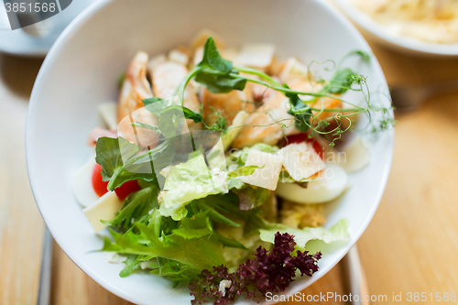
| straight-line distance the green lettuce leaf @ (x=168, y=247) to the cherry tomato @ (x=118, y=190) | 5.2 centimetres |
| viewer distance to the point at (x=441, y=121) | 31.4 centimetres |
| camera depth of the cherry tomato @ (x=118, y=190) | 24.0 centimetres |
